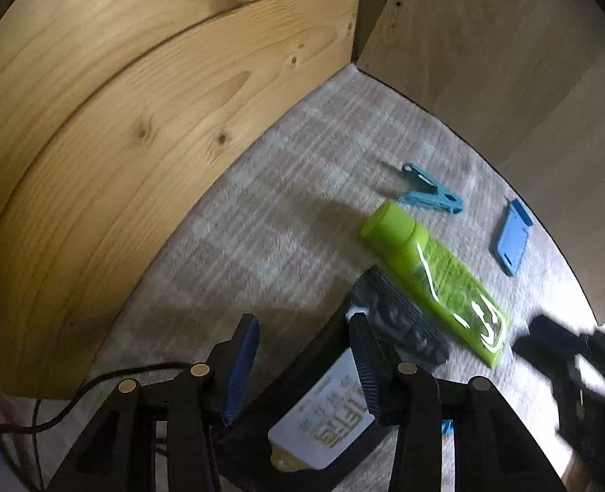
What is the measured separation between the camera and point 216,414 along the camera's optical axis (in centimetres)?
6.0

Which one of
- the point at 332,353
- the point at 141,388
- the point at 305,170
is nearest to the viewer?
the point at 141,388

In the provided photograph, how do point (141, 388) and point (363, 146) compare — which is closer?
point (141, 388)

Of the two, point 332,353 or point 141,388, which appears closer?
point 141,388

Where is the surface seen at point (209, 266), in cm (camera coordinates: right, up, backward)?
(-5.0, -1.1, -13.1)

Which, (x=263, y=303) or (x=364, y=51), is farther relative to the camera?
(x=364, y=51)

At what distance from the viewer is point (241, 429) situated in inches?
3.89

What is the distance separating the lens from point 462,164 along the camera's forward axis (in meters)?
0.180

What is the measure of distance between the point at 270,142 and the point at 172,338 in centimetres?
13.4

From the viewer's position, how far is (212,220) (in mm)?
138

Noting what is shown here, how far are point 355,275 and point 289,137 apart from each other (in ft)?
0.328

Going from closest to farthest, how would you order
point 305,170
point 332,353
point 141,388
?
point 141,388
point 332,353
point 305,170

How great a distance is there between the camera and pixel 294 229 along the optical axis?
0.467ft

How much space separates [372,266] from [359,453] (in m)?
0.102

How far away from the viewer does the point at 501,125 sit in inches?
6.01

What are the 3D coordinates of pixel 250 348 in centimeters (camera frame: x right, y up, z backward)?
(-2.2, -4.3, -10.0)

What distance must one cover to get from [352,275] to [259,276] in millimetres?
51

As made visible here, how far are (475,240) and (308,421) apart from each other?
0.167 m

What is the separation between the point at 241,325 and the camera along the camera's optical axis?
105 millimetres

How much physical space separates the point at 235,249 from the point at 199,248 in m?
0.021

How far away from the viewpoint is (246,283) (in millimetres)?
131

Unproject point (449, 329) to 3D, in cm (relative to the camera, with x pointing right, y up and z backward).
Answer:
(9.2, -5.2, -13.4)

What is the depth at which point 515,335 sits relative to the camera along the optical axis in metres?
0.145
